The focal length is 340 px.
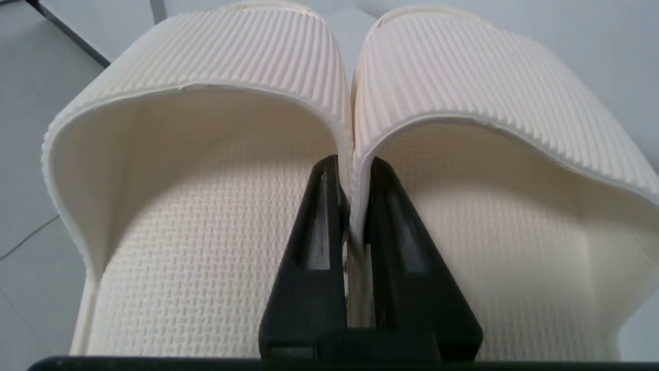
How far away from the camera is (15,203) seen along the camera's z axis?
3.687 feet

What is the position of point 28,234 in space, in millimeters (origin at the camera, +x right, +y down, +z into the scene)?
(-957, 165, 1073)

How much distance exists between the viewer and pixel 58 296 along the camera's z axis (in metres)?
0.984

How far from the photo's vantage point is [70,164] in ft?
0.551

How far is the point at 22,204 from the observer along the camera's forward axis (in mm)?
1123

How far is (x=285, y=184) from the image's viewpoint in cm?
22.9

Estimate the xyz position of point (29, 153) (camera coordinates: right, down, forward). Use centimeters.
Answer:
(-110.2, -11.2, 124.0)

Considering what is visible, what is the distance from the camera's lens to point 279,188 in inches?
9.00

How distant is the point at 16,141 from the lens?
1.264 m

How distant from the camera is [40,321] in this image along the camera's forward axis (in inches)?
37.30

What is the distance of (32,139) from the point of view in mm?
1277

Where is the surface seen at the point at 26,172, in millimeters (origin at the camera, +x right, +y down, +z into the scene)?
(-1072, -38, 1194)
